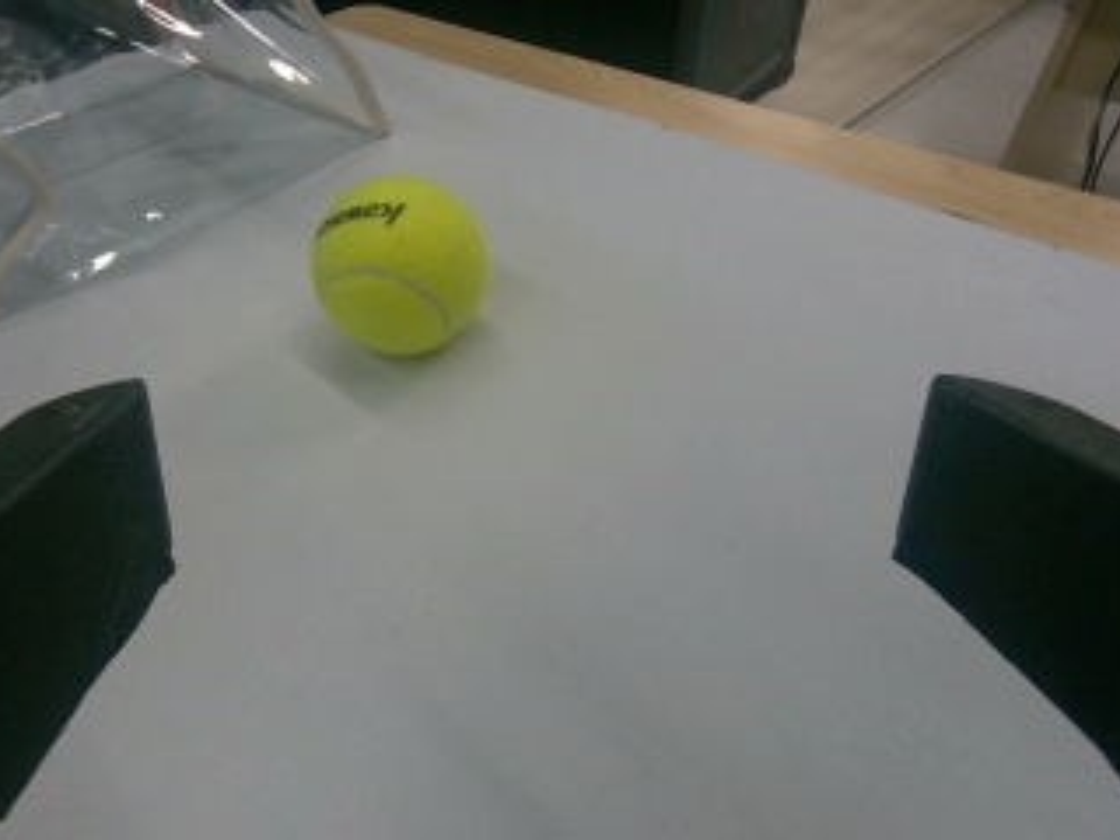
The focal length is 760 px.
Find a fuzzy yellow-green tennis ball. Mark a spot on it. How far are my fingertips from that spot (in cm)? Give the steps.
Where the fingertips would meet: at (538, 464), depth ≈ 11.2 cm
Fuzzy yellow-green tennis ball: at (400, 267), depth ≈ 25.9 cm
Ahead = object depth − fingertip depth = 25.9 − 11.2 = 14.7 cm
Right of the fingertips ≈ -3.5 cm
Down from the fingertips ≈ -5.8 cm
Straight-line distance = √(ahead² + right² + down²) = √(14.7² + (-3.5)² + (-5.8)²) = 16.2 cm
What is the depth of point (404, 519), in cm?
24.7
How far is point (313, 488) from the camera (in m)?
0.259
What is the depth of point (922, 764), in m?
0.183
